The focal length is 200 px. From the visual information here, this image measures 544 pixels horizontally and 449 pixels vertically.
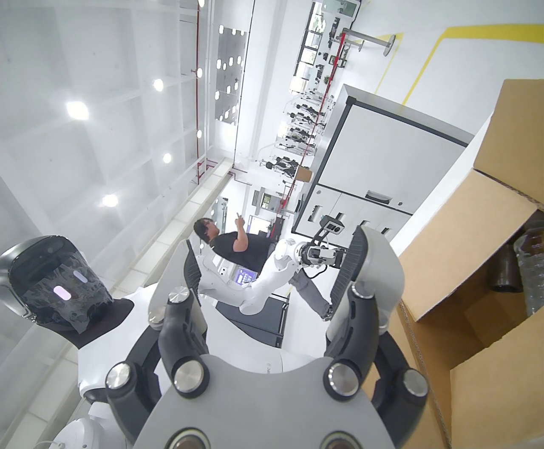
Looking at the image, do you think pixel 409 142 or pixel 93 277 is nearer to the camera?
pixel 93 277

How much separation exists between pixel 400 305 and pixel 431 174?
750 mm

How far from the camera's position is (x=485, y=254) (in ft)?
0.823

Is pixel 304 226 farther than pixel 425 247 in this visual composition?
Yes

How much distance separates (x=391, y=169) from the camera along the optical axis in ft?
2.818

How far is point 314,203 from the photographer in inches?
39.93

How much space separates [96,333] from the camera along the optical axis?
1.410ft

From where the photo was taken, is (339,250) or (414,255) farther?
(339,250)

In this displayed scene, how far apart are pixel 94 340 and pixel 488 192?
0.747 metres

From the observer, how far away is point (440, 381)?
261mm

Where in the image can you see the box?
[488, 255]

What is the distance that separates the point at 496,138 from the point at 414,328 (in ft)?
0.958

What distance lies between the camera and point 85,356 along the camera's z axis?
408 mm

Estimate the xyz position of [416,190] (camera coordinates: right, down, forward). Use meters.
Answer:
(0.634, -0.151, 0.904)

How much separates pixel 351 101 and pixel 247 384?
873mm

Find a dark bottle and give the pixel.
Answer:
[507, 273]

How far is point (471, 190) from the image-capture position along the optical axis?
0.956 feet

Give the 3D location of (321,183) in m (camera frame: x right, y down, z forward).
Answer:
(0.221, -0.184, 0.941)

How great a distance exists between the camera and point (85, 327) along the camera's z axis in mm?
426
